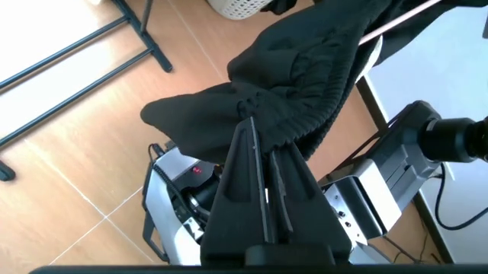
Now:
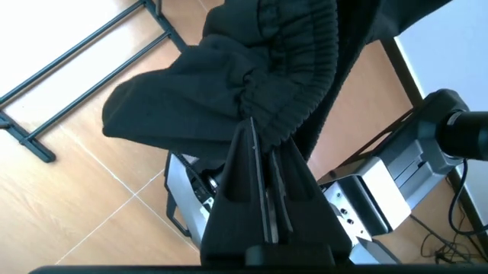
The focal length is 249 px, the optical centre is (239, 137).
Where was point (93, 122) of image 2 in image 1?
[64, 137]
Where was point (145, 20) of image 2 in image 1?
[128, 35]
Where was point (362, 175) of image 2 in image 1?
[358, 176]
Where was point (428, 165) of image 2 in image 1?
[412, 168]
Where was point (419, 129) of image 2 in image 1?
[404, 134]
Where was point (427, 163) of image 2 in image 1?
[412, 166]
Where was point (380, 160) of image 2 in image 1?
[373, 162]
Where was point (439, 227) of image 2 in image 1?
[408, 246]
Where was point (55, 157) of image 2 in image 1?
[14, 174]
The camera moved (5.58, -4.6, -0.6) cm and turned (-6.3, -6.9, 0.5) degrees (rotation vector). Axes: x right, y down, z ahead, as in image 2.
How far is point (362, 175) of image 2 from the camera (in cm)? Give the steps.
Match in image 1: (358, 176)
Lens distortion: small
With the camera's turn undone = (358, 176) rotated by (6.3, 6.9, -0.5) degrees = (396, 149)
Parallax in x = 396 - 362 = 34 px
Pixels from centre = 396 - 239 = 157 px
Depth = (focal length * move right - pixels from centre * move ahead) / parallax = (249 * 5.58 - 157 * (-0.6)) / 34 = (1389.42 - (-94.2)) / 34 = 1483.62 / 34 = 43.6 cm
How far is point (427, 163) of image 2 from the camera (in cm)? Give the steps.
Match in image 1: (412, 166)
Lens distortion: small
With the camera's turn undone = (412, 166) rotated by (6.3, 6.9, -0.5) degrees = (459, 138)
Parallax in x = 459 - 427 = 32 px
Pixels from centre = 459 - 239 = 220 px
Depth = (focal length * move right - pixels from centre * move ahead) / parallax = (249 * 5.58 - 220 * (-0.6)) / 32 = (1389.42 - (-132)) / 32 = 1521.42 / 32 = 47.5 cm
